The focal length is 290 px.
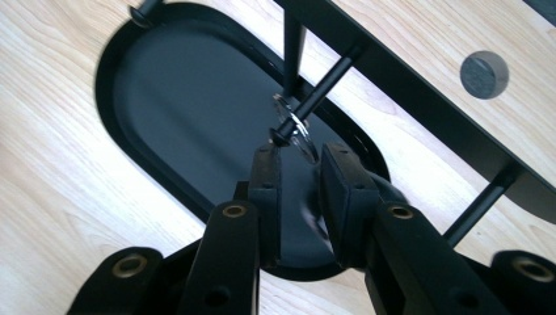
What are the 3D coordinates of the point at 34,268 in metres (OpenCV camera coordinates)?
(-0.234, 0.107, 0.274)

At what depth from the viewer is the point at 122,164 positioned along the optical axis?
27.8 centimetres

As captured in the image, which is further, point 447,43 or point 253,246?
point 447,43

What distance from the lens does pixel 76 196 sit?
0.908ft

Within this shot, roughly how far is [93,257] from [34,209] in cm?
7.5

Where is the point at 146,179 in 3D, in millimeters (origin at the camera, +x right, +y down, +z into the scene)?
(-128, 20, 278)

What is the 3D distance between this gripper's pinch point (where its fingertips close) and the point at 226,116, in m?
0.184

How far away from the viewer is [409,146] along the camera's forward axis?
28.2 centimetres

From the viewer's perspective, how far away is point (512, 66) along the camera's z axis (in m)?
0.287

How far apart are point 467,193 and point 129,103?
34.6cm

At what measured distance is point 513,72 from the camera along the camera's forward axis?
28.7 centimetres

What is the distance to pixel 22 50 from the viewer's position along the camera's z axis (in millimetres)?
282

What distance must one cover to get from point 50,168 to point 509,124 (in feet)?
1.510

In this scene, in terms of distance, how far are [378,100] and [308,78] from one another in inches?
2.87

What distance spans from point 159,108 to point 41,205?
149mm

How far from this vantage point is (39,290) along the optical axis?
10.74 inches

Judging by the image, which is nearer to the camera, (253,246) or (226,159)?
(253,246)

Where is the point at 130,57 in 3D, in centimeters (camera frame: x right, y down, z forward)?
(-14.4, -10.0, 27.9)

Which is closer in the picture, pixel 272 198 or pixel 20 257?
pixel 272 198

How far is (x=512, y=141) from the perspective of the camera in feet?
0.933

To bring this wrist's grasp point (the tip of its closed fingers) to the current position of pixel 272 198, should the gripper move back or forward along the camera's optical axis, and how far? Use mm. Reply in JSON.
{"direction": "back", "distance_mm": 35}

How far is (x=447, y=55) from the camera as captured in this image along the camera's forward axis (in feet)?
0.941

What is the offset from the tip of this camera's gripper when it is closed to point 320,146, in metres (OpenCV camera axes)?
(0.034, -0.020, 0.166)

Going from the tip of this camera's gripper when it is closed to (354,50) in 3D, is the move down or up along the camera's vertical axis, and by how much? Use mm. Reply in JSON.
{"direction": "up", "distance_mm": 47}
